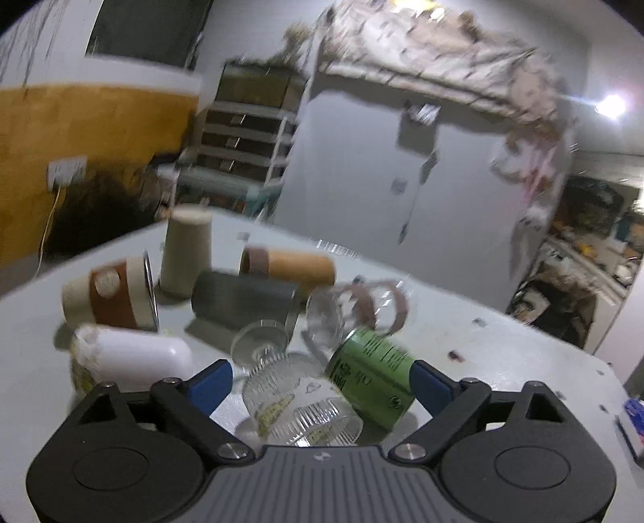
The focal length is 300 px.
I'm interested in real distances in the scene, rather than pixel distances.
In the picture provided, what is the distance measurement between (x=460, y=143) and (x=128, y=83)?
4.295 feet

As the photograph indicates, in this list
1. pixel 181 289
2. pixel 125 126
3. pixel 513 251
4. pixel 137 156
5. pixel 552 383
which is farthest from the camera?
pixel 513 251

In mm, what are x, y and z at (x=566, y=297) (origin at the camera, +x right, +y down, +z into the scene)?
(1101, 16, 1011)

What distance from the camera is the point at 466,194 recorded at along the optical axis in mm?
1052

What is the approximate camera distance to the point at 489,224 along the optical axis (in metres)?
1.066

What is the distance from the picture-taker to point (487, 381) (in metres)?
0.382

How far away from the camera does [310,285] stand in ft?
1.279

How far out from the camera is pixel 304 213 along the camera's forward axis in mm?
1266

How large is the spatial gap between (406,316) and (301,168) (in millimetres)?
1008

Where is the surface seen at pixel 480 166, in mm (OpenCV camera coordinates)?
(630, -501, 987)

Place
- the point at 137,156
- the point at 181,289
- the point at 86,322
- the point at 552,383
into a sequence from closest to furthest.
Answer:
the point at 86,322, the point at 181,289, the point at 552,383, the point at 137,156

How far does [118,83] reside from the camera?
705 millimetres

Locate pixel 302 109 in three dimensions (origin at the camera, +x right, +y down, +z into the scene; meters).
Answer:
(-0.080, -0.768, 1.085)

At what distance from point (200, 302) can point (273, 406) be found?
177 millimetres

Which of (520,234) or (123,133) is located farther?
(520,234)

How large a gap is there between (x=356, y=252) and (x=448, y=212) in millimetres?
425

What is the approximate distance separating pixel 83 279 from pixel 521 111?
1.354 metres

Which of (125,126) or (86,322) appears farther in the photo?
(125,126)

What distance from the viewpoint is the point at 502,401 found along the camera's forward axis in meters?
0.081

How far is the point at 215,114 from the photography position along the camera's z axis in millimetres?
965

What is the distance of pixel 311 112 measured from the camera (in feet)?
3.549

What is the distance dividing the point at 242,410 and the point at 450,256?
112.8 cm
